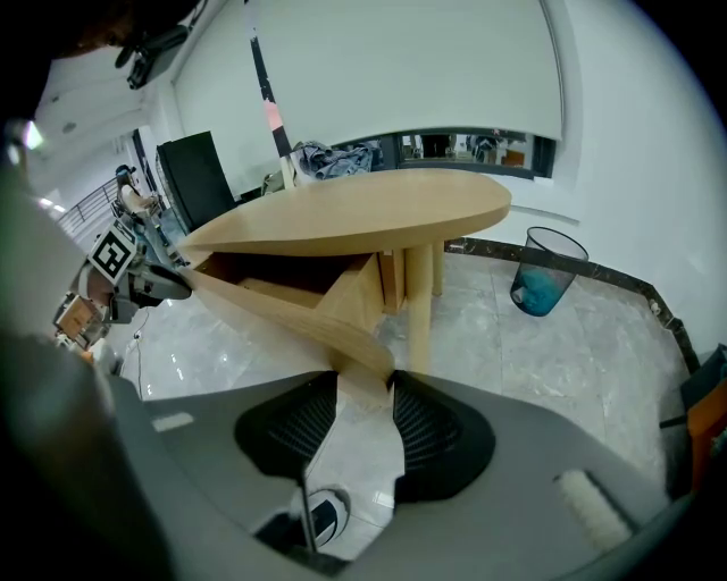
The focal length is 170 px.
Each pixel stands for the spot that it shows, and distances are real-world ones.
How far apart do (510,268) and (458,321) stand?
0.46m

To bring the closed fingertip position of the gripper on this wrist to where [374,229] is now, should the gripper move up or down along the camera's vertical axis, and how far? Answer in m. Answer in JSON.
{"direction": "up", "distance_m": 0.089}

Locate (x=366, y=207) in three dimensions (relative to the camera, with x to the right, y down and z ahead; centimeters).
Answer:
(0.1, -7.5, 15.1)

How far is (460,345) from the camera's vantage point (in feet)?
1.54

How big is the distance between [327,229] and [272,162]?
61.02 inches

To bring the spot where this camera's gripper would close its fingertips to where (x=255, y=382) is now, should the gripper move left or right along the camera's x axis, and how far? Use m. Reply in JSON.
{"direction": "left", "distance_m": 0.364}

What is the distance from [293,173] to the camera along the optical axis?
0.90m

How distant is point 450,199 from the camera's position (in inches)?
5.50

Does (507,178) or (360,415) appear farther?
(507,178)

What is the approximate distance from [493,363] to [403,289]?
432 millimetres

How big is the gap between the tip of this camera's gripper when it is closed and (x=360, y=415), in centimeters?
38.6

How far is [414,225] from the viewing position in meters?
0.10

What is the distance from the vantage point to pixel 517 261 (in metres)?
0.70

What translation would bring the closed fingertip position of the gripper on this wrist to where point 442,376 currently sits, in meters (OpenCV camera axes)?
(0.218, 0.194, 0.310)

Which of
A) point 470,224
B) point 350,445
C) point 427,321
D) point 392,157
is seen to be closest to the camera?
point 470,224

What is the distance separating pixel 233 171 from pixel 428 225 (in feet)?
7.06

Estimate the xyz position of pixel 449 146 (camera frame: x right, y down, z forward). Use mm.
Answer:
(535, -898, 848)

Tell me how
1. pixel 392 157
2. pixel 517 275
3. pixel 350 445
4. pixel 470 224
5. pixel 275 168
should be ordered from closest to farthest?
pixel 470 224, pixel 350 445, pixel 517 275, pixel 392 157, pixel 275 168

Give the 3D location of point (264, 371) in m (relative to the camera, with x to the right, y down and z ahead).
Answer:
(-0.347, 0.291, 0.498)

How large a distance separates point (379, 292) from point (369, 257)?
4.8cm

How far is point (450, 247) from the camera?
2.770ft

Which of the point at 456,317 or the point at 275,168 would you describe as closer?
the point at 456,317

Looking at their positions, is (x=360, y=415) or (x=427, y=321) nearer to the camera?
(x=427, y=321)

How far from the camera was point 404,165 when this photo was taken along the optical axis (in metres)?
0.90

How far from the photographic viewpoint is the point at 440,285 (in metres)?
0.62

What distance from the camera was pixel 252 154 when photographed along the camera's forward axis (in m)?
1.09

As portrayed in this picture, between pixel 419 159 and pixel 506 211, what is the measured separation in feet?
3.67
